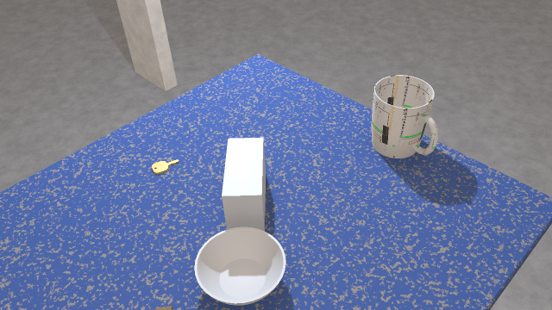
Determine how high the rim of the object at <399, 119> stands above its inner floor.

roughly 103 mm

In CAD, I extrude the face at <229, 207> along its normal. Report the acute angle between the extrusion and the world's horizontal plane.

roughly 0°

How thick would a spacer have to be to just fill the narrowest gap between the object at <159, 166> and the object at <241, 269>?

roughly 192 mm

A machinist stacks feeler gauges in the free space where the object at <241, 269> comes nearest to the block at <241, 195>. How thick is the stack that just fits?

roughly 22 mm

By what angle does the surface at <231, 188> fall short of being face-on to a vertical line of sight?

roughly 0°

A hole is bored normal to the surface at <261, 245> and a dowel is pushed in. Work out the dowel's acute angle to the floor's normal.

roughly 56°

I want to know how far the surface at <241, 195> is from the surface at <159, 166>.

roughly 211 mm

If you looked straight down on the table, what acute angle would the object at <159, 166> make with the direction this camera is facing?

roughly 64°

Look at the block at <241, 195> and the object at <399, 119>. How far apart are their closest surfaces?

roughly 181 mm

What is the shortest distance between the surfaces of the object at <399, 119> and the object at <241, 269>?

roughly 257 mm

